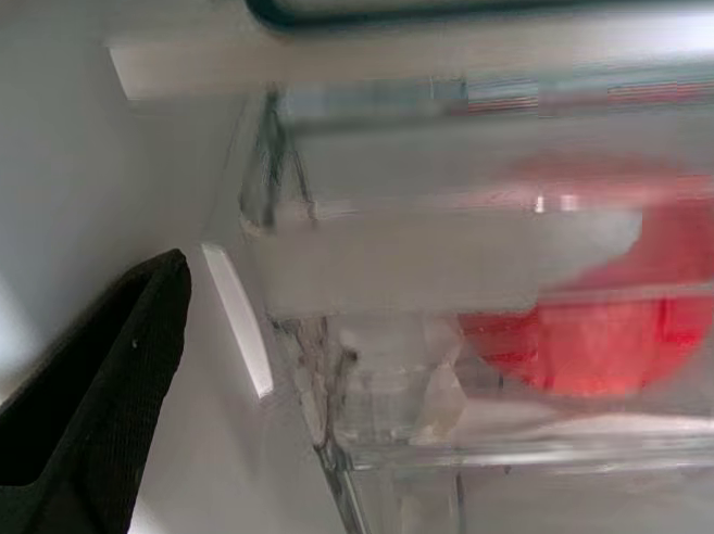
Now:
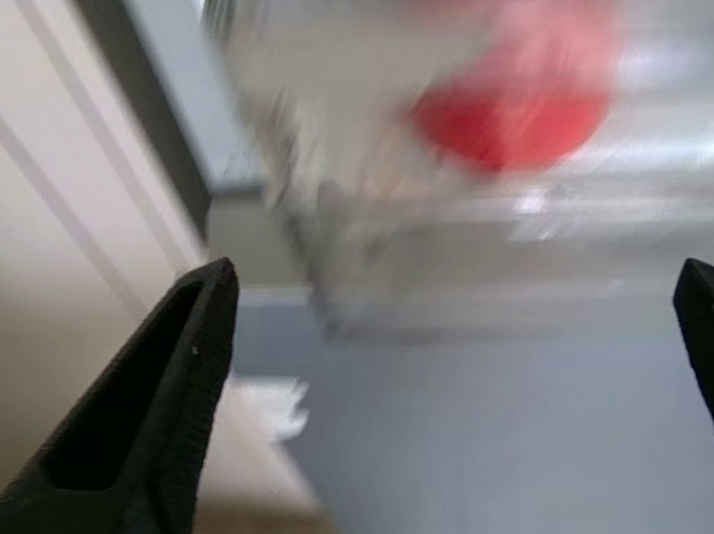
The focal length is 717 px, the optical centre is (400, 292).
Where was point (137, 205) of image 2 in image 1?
out of view
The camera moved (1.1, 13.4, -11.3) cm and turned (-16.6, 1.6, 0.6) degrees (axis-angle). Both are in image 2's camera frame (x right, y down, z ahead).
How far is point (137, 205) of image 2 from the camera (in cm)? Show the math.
Same point in image 1: out of view, so can't triangulate
Estimated depth ≈ 40.7 cm
